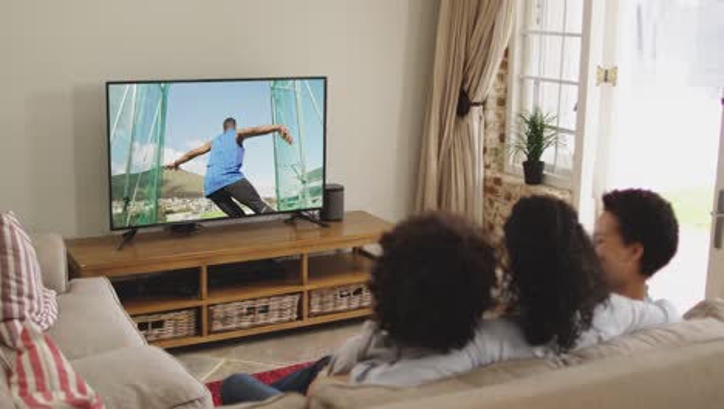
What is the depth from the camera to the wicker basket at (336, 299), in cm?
469.1
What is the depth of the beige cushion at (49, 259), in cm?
382.7
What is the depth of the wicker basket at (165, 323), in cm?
428.1
